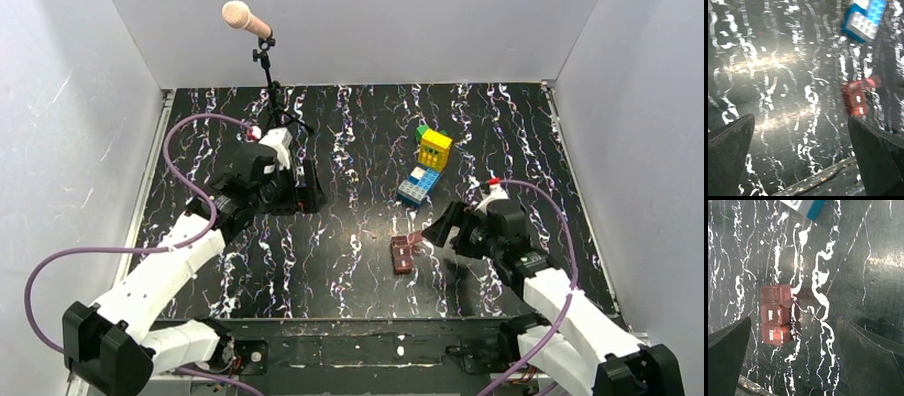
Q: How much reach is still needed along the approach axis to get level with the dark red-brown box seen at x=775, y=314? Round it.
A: about 5 centimeters
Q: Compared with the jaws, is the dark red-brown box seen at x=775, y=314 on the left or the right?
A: left
